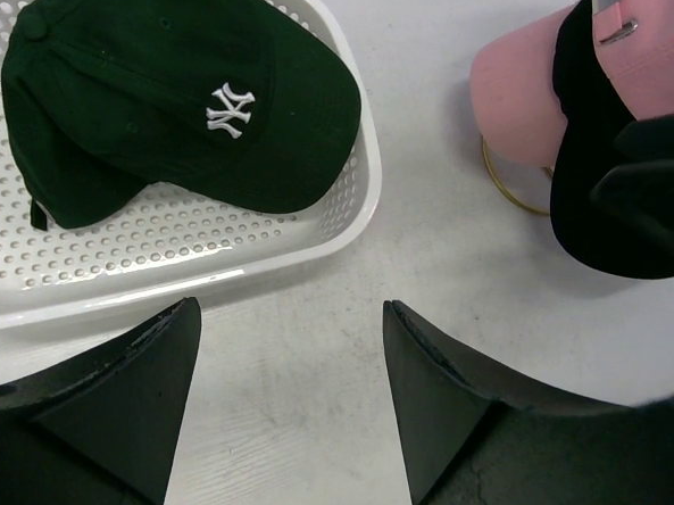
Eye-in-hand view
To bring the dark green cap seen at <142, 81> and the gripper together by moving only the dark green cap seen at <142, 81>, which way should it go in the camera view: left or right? right
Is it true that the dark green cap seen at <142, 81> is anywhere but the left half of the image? no
